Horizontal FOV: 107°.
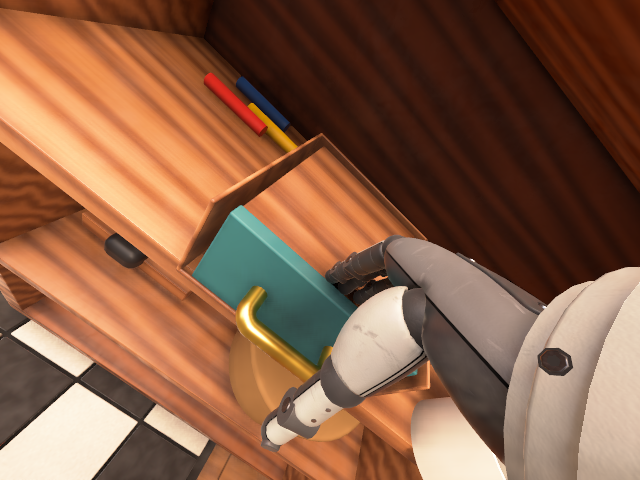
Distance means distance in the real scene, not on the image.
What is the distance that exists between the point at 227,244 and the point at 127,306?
515mm

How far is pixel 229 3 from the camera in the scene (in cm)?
43.9

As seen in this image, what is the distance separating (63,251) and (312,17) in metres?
0.68

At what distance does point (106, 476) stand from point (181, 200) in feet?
2.90

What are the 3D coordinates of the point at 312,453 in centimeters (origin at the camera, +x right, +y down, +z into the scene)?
(-1.9, 53.7, 59.6)

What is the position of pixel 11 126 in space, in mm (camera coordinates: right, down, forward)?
(-266, -98, 205)

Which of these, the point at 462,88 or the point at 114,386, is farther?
the point at 114,386

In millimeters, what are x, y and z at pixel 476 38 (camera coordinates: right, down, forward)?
(236, -304, 357)

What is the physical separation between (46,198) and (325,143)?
0.57 meters

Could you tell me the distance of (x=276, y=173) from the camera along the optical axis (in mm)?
256

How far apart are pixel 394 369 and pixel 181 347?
62.0 cm

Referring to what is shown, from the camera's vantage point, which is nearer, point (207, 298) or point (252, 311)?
point (252, 311)

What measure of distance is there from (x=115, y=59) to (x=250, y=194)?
0.30 m

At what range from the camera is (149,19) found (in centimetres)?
38.0

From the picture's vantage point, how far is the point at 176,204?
0.852 ft

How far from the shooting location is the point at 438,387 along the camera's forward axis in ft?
1.20

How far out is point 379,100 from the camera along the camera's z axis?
1.453 ft

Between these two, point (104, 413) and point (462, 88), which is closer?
point (462, 88)

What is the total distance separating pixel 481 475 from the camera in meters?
0.23

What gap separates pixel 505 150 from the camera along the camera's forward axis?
1.378ft

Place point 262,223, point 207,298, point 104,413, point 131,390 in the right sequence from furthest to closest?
point 131,390 → point 104,413 → point 207,298 → point 262,223

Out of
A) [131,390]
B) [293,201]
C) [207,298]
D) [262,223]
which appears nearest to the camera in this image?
[262,223]

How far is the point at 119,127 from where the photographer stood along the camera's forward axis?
0.27 metres
